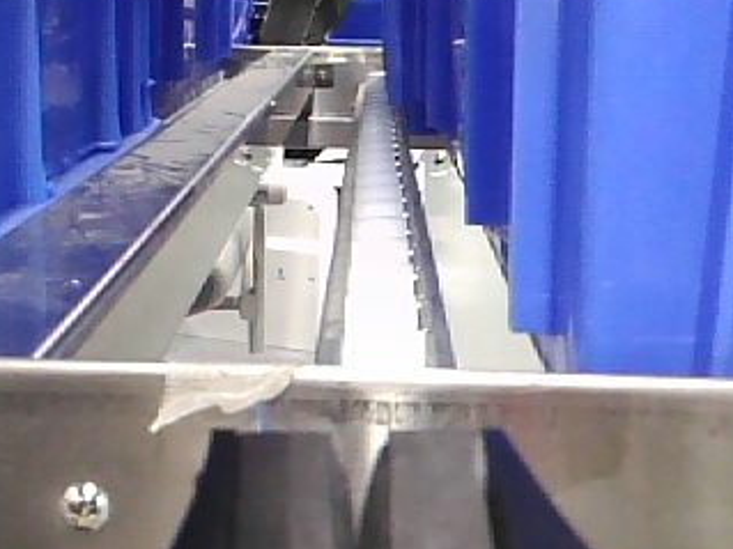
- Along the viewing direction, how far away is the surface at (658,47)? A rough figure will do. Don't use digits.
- two hundred sixteen millimetres
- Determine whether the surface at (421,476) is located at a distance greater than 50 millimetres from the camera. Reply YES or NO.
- YES
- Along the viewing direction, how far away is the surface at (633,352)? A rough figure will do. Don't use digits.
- two hundred thirty-four millimetres
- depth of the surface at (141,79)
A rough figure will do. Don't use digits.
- six hundred seventy-one millimetres
